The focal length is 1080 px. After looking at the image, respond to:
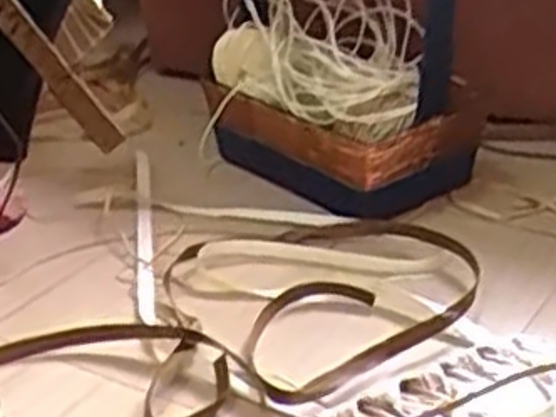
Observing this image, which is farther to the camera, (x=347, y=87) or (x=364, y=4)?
(x=364, y=4)

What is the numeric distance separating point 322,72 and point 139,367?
0.557 m

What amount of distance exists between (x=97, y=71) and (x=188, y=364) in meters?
1.103

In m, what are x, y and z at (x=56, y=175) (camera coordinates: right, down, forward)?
(-0.393, -0.059, 1.898)

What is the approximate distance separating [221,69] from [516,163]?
0.552m

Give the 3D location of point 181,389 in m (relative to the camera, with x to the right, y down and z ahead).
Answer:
(-0.116, 0.218, 1.292)

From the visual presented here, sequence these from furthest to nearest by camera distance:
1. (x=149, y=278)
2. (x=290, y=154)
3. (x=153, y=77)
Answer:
(x=153, y=77)
(x=290, y=154)
(x=149, y=278)

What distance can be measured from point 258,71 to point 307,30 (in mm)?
133

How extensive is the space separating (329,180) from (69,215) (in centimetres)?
40.7

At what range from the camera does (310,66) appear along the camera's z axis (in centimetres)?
165.7

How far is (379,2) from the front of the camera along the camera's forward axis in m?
1.830

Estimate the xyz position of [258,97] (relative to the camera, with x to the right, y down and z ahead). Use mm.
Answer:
(-31, -177, 1730)

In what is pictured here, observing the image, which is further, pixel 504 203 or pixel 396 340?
pixel 504 203

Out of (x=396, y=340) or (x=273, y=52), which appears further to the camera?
(x=273, y=52)

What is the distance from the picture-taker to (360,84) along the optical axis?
162.5 centimetres

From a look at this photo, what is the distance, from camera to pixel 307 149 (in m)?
1.666

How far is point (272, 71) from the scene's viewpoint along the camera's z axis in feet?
5.611

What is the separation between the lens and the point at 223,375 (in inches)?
50.18

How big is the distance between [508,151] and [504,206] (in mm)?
243

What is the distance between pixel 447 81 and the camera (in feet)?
5.375

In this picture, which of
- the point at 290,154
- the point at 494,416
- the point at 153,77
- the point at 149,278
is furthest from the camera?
the point at 153,77

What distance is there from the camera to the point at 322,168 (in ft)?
5.451

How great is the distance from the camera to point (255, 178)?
1.783 metres
